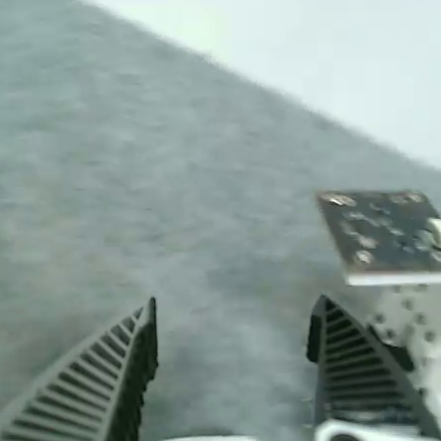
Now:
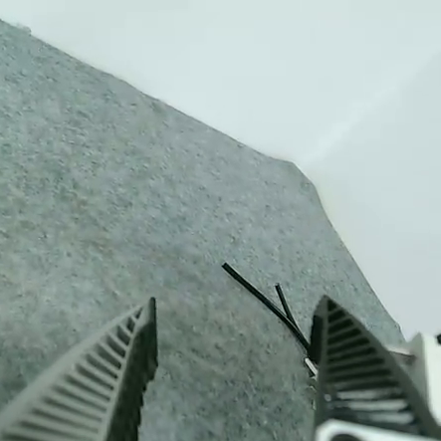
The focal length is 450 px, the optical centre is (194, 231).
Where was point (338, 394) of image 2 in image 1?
on the gripper
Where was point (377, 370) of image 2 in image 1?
on the gripper
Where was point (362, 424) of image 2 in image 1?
on the gripper
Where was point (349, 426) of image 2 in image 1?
on the gripper
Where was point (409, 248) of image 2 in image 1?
out of view
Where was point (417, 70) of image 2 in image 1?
out of view
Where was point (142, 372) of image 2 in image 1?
on the gripper
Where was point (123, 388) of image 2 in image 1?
on the gripper
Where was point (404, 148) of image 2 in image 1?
out of view
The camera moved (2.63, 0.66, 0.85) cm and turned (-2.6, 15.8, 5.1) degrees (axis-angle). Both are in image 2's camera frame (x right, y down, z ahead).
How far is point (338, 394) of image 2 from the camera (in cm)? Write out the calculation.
Same point in image 1: it moves with the camera, so can't triangulate
Estimated depth: about 9.0 cm
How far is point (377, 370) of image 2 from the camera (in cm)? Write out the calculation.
Same point in image 1: it moves with the camera, so can't triangulate
Estimated depth: about 9.4 cm
